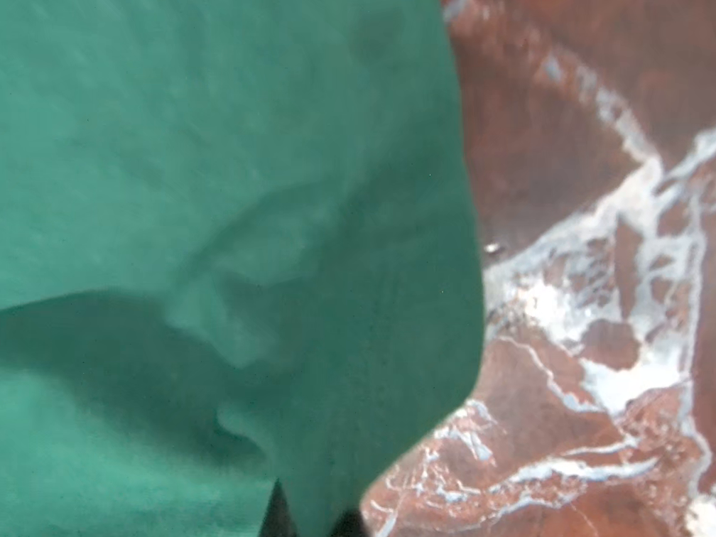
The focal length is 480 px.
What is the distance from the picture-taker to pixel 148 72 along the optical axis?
3.97 inches

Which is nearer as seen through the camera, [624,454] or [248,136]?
[248,136]

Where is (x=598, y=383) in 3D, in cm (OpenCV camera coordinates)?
(5.9, 2.6, 13.0)

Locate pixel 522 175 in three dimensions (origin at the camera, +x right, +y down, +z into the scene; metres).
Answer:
(0.037, -0.020, 0.113)

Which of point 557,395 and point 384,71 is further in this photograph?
point 557,395

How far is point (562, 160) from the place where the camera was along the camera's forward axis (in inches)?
4.40

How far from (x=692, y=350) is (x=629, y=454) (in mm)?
30

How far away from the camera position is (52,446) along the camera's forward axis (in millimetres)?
135

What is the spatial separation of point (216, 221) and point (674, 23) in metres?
0.11

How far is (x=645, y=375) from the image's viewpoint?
0.13m

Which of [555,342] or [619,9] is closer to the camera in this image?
[619,9]

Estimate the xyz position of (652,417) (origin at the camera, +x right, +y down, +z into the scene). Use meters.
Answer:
(0.072, 0.034, 0.132)

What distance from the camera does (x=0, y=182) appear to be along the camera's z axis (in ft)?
0.35

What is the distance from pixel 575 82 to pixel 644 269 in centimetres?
4.4

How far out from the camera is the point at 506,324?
0.413 ft

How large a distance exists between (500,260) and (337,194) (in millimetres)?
42

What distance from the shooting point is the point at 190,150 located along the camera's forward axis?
0.353 ft

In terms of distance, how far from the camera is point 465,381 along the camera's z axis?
131mm

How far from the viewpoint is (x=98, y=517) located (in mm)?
152

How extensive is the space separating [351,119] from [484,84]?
30mm
